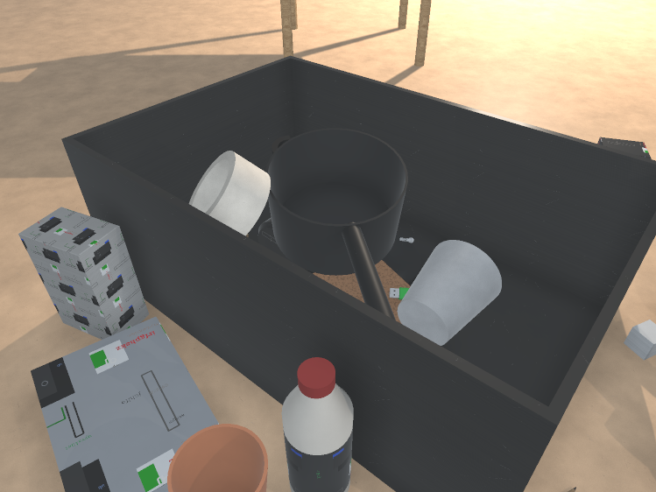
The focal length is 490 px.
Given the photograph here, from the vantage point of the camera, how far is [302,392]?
387mm

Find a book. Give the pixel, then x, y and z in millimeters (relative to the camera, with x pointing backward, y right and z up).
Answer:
(120, 418), at (-520, -217, -181)

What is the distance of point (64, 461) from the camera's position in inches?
19.05

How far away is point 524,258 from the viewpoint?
2.367ft

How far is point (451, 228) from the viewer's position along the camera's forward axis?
783 mm

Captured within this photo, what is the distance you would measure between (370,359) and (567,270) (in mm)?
419

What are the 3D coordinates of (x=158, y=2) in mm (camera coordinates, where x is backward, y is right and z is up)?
(-2036, -687, 993)

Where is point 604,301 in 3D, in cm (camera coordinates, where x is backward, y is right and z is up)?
(-67.0, 37.9, -7.6)

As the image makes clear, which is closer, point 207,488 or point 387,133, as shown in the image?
point 207,488

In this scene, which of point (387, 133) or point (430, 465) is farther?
point (387, 133)

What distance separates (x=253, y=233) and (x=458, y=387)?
528 mm

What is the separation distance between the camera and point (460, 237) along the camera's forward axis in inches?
30.72

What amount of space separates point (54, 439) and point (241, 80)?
54.2cm

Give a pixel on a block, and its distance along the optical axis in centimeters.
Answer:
(646, 340), 59.7 centimeters

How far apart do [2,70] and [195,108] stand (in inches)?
41.25

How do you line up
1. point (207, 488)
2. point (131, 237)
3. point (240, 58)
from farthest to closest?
1. point (240, 58)
2. point (131, 237)
3. point (207, 488)

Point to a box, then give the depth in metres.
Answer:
[86,272], 0.555 metres

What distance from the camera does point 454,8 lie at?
196.2cm

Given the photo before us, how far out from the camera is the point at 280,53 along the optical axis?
152.8cm

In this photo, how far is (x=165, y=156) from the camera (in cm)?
71.6
